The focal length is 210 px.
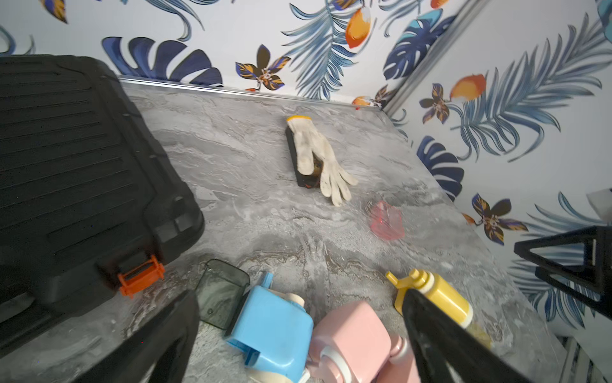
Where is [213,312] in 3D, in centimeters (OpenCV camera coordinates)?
(-10.0, 14.0, 24.4)

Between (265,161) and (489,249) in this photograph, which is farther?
(489,249)

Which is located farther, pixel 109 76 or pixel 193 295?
pixel 109 76

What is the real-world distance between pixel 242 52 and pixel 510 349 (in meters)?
0.761

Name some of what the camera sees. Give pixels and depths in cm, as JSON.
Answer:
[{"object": "smoky grey tray", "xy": [221, 297], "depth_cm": 25.5}, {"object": "blue plastic sharpener", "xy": [272, 332], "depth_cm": 20.9}, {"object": "black ribbed case", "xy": [83, 166], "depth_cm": 20.1}]

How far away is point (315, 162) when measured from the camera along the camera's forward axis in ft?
1.332

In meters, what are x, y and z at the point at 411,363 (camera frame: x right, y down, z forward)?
(0.130, 0.202, 0.253)

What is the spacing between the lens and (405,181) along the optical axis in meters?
0.575

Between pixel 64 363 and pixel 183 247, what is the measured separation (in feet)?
0.391

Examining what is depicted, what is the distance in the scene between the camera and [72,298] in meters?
0.167

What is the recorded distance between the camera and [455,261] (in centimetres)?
47.5

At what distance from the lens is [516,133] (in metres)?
0.539

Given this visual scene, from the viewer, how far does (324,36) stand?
0.506 m

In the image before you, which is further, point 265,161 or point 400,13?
point 400,13

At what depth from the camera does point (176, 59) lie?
0.425 m

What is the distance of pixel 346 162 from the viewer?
51.2 centimetres

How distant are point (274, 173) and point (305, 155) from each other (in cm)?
6.5

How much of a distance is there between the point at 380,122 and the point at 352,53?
230 millimetres
